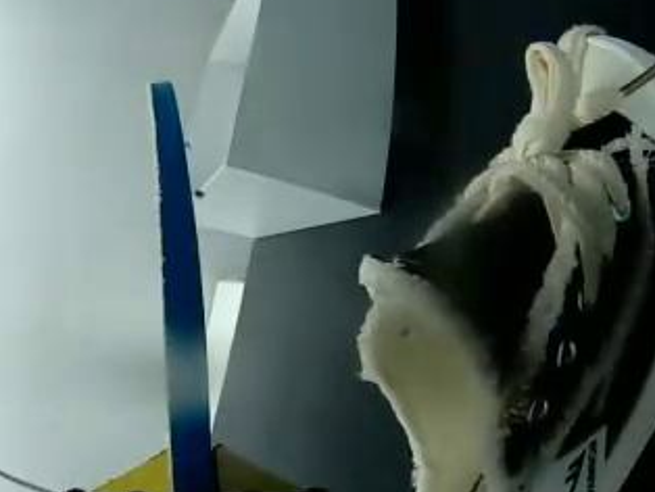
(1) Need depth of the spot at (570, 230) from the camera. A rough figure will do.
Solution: 12 cm
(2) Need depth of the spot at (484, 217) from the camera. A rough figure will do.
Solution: 13 cm
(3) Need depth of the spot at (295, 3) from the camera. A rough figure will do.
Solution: 36 cm
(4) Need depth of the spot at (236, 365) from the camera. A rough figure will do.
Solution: 65 cm
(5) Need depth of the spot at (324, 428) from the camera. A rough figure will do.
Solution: 37 cm
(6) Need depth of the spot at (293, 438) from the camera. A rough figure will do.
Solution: 42 cm
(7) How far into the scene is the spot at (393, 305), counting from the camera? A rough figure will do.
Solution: 12 cm
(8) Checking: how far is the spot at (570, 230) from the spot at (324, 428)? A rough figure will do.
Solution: 31 cm
